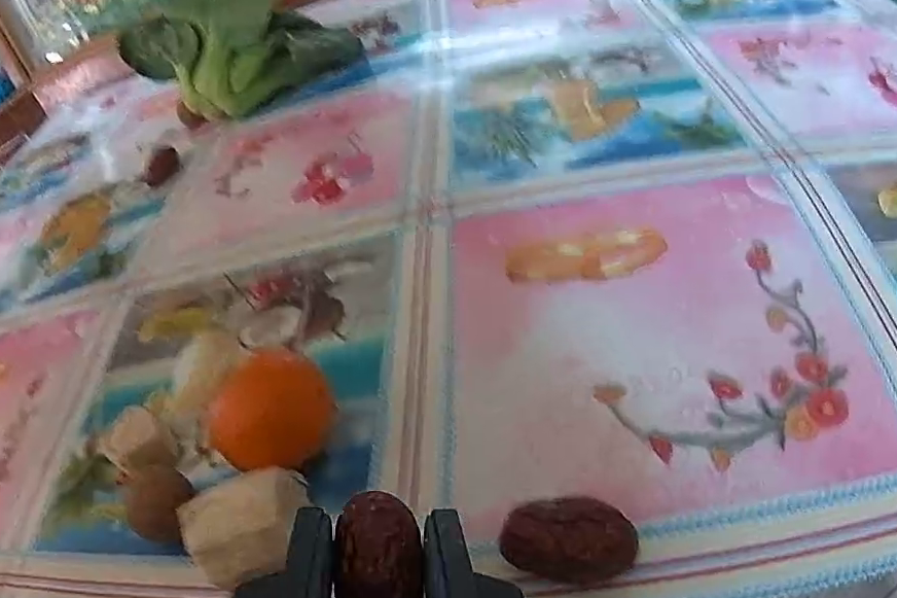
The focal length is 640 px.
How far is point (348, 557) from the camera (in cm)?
11.3
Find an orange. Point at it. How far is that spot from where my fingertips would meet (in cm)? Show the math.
Where the fingertips would meet: at (381, 537), depth ≈ 12.9 cm
Orange: at (274, 411), depth ≈ 15.9 cm
Forward = object depth − fingertip depth = 15.9 − 12.9 = 3.0 cm
Right of the fingertips ≈ -2.7 cm
Down from the fingertips ≈ -2.4 cm
Straight-line distance = √(forward² + right² + down²) = √(3.0² + (-2.7)² + (-2.4)²) = 4.7 cm
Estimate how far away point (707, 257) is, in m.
0.179
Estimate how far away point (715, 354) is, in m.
0.155
